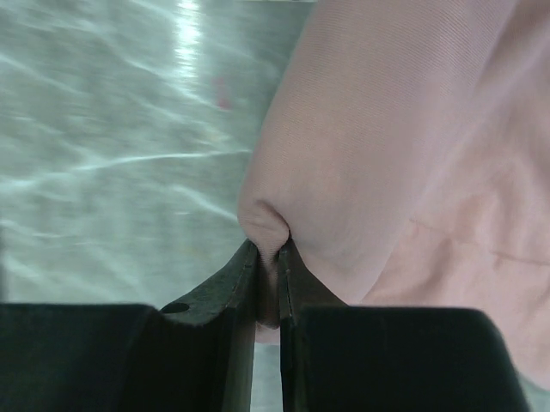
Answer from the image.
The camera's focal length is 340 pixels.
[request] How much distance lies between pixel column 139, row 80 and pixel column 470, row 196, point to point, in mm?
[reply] About 197 mm.
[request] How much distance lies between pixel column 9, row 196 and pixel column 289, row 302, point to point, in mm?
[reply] About 190 mm.
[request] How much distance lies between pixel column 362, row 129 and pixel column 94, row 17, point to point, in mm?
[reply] About 146 mm.
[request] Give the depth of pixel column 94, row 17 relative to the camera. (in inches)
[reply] 6.7 in, roughly.
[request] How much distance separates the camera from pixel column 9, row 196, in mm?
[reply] Maybe 187 mm.
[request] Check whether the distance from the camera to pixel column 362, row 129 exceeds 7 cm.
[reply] yes
